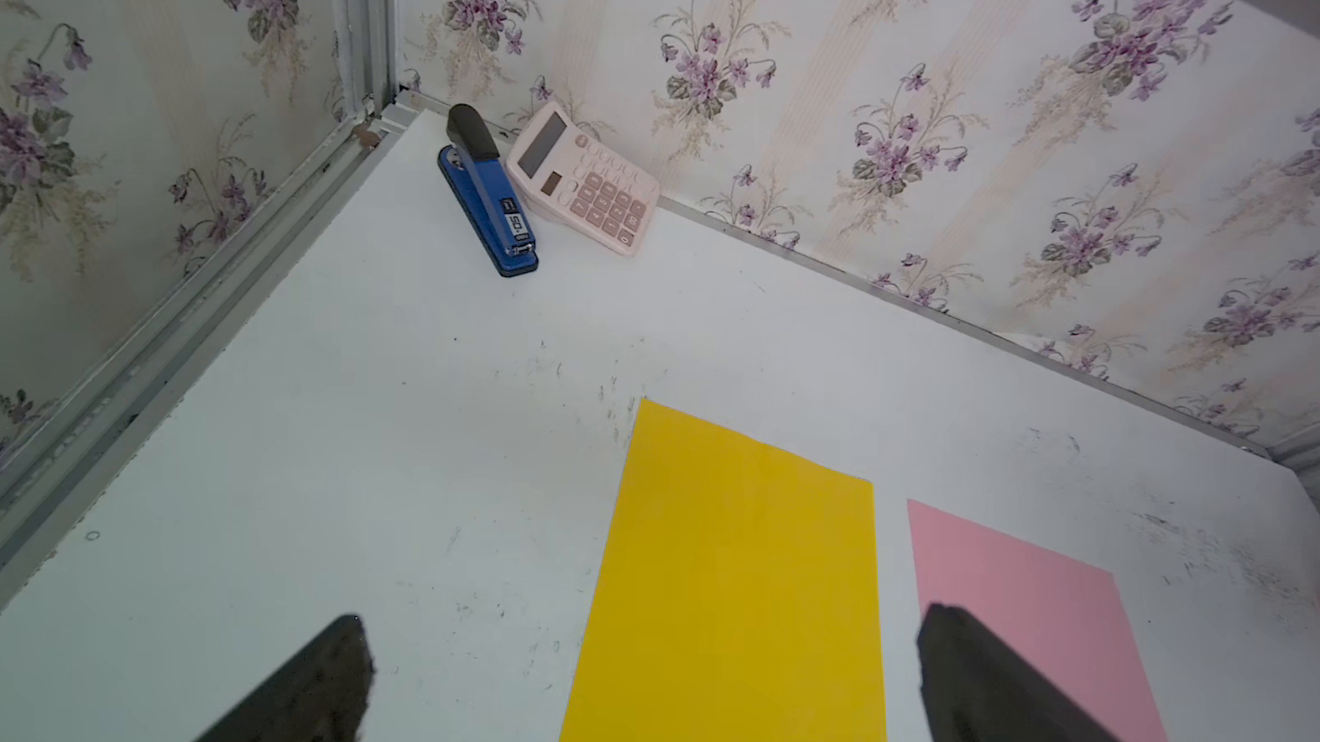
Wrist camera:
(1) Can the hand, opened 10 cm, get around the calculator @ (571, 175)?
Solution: No.
